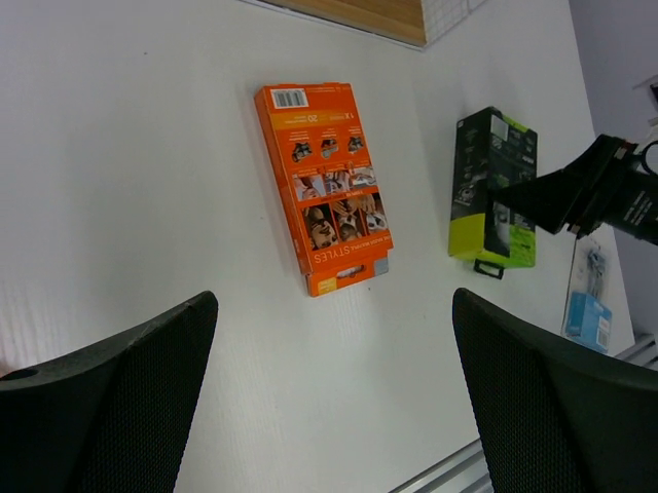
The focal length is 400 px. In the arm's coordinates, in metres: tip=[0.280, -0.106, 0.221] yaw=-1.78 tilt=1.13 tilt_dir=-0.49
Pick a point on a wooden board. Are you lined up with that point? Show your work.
Wooden board: pixel (396, 20)
Spot straight below the gripper: (201, 310)
Gap right in the picture ≈ 0.202 m
Gap up in the picture ≈ 0.341 m
Picture right, in the arm's axes = (cos(yaw), sin(yaw)) = (cos(-1.78), sin(-1.78)) = (-0.208, -0.978)
Picture up, in the arm's axes = (-sin(yaw), cos(yaw)) = (0.978, -0.208)
Move = gap right × picture right + gap up × picture up = 0.202 × (-0.208, -0.978) + 0.341 × (0.978, -0.208) = (0.291, -0.268) m
Target = tip + move = (0.280, -0.106) + (0.291, -0.268) = (0.571, -0.374) m
Distance to move = √(0.291² + (-0.268)²) = 0.396 m
Lined up (within 0.02 m)? 0.396 ≥ 0.02, so no
